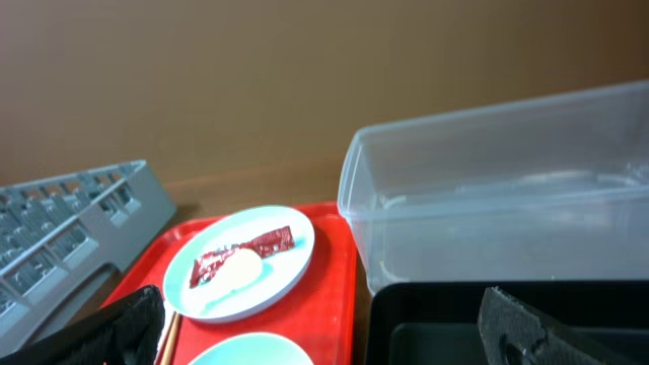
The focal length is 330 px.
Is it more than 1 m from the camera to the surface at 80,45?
No.
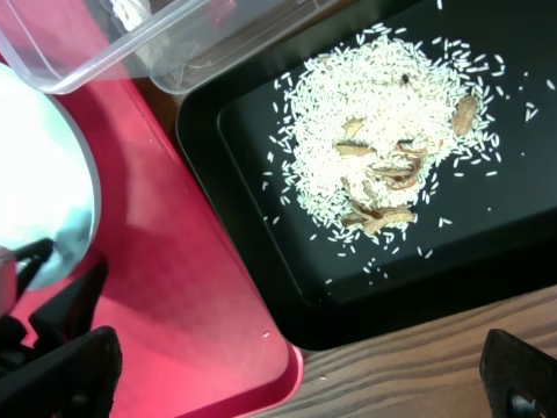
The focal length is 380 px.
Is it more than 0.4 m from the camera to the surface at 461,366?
No.
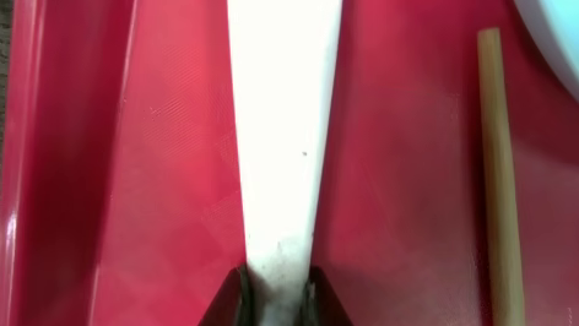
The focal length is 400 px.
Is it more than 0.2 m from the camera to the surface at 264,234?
No.
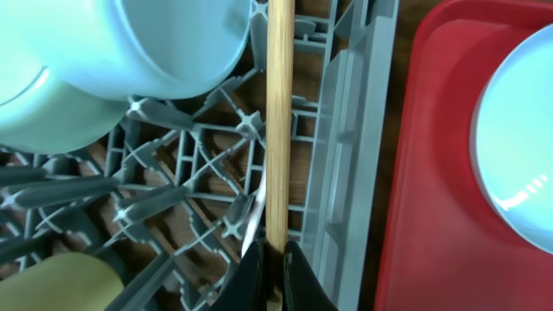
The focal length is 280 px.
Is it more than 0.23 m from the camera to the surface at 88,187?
No.
